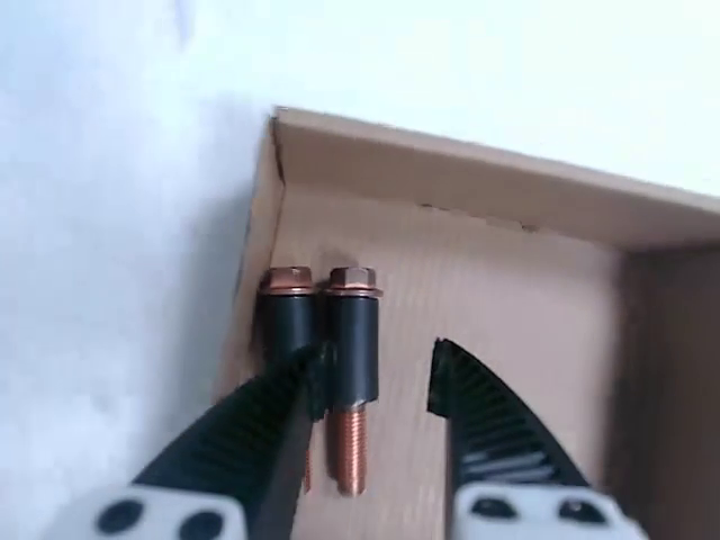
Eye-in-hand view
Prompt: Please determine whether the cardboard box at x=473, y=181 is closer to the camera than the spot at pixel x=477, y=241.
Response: yes

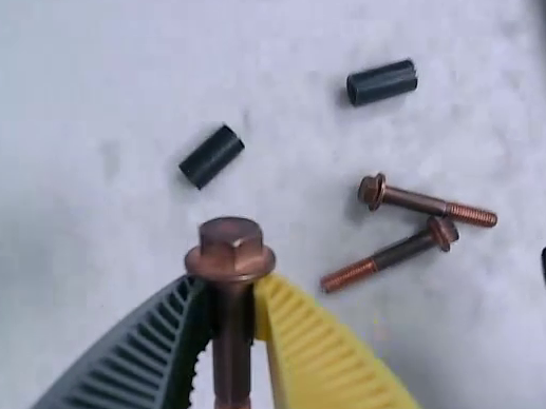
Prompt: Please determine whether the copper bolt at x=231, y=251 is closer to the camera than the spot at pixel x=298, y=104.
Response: yes

